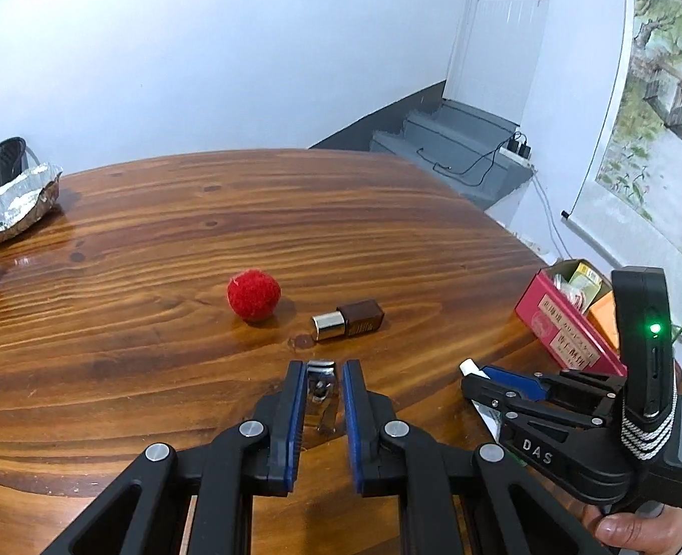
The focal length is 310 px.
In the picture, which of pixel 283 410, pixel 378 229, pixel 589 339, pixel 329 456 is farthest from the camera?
pixel 378 229

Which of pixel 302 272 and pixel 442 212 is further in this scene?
pixel 442 212

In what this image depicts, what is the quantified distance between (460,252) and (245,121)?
1.590m

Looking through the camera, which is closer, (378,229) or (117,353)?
(117,353)

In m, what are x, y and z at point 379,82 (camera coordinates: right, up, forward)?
(0.250, 1.211, 1.638)

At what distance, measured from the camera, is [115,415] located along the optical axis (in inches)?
5.83

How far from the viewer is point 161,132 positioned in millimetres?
1378

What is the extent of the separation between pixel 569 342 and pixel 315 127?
1.798 metres

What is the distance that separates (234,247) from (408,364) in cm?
21.2

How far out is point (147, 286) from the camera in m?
0.245

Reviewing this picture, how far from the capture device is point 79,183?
39.9 cm

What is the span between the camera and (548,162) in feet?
3.718

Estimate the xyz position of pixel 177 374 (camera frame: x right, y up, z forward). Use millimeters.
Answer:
(-114, -67, 187)

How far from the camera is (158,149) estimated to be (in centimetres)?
143.2

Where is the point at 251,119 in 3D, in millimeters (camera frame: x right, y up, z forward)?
(-496, 906, 1548)

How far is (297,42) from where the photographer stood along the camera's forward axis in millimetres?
1335

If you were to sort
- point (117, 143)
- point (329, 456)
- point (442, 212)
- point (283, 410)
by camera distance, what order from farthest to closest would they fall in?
point (117, 143) → point (442, 212) → point (329, 456) → point (283, 410)

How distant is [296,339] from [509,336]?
0.215 m

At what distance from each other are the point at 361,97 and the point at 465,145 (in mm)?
716

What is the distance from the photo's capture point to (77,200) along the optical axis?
0.350 metres

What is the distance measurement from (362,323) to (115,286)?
23.3 cm

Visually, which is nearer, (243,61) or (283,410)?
(283,410)

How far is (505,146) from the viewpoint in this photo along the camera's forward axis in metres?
1.323
